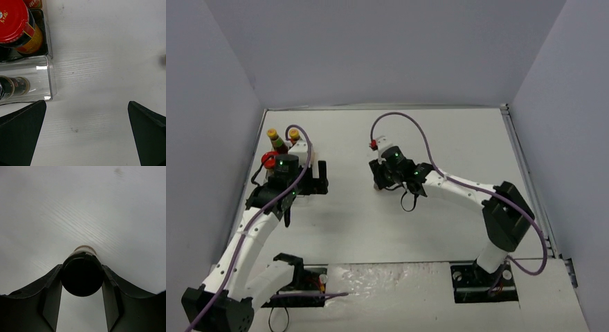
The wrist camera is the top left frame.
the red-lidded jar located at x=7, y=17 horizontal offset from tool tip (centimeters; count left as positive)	10
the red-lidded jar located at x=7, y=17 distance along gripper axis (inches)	3
